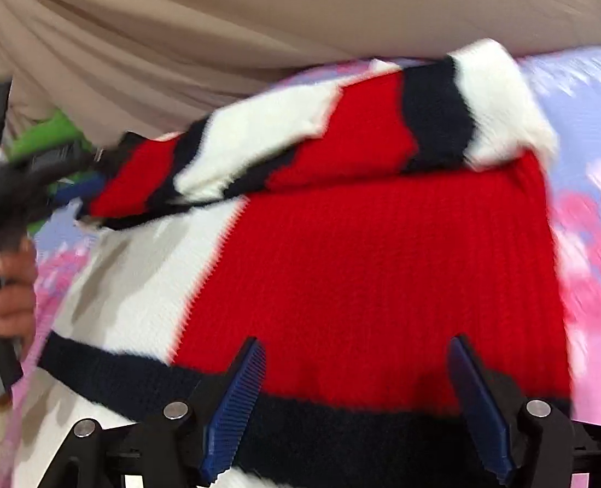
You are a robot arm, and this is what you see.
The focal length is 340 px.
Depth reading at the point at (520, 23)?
~0.257 m
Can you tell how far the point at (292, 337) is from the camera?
~0.171 m
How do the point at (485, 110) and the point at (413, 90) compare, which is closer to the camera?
the point at (485, 110)
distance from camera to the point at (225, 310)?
~0.203 m
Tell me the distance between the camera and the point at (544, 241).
~0.137 m
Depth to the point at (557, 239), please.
~0.138 m
